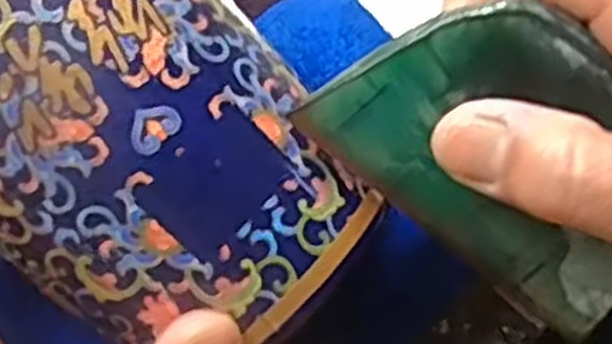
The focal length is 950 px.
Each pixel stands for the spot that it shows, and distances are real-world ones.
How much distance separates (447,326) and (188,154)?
0.128 metres

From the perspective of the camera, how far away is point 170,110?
202 mm

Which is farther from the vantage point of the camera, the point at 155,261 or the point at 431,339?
the point at 431,339

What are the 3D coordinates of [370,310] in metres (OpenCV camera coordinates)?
(0.020, 0.043, 0.295)

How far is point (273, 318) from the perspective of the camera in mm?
208

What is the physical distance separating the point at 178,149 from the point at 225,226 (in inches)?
0.76

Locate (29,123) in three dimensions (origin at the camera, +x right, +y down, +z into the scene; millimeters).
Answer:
(-57, -10, 198)

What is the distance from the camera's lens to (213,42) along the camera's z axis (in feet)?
0.695

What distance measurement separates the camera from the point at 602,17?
200 mm

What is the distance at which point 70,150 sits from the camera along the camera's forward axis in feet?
0.652

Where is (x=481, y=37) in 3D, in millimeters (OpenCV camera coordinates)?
(38, -29, 202)

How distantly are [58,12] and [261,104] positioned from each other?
0.047 meters

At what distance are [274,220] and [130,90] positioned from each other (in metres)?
0.041

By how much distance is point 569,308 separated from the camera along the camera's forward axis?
9.39 inches

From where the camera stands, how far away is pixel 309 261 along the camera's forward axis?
20.9 cm

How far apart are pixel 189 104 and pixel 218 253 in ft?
0.107

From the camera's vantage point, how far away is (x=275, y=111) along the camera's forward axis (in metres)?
0.216

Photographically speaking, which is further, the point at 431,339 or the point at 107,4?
the point at 431,339

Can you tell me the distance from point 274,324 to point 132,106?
5.6 centimetres

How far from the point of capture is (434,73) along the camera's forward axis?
0.205 metres
